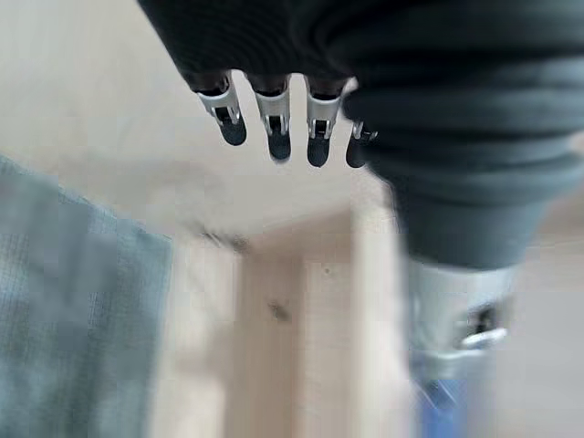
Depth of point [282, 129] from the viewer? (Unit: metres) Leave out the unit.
0.149
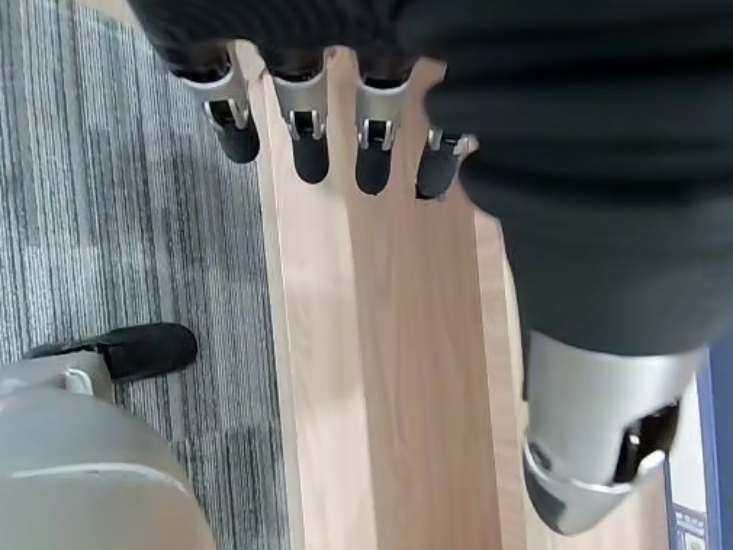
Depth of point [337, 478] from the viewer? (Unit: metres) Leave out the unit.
0.591
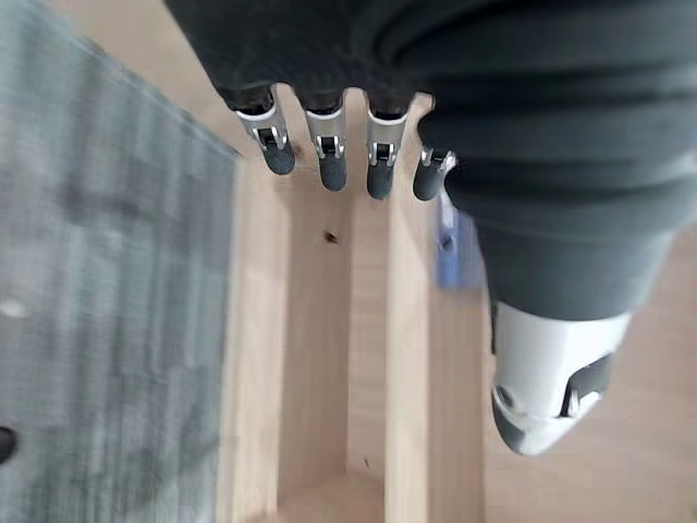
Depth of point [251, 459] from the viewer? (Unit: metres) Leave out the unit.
0.709
